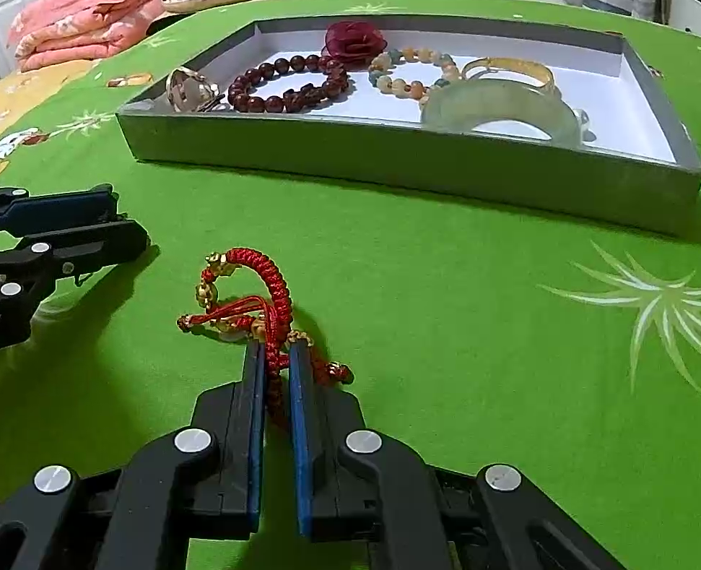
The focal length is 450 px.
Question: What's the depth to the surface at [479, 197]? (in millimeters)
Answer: 177

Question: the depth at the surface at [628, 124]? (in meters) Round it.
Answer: 0.21

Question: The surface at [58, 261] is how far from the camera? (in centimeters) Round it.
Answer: 14

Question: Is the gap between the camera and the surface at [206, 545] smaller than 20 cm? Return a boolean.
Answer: True

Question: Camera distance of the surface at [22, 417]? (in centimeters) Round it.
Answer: 12

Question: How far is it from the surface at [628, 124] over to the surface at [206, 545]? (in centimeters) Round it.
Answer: 27

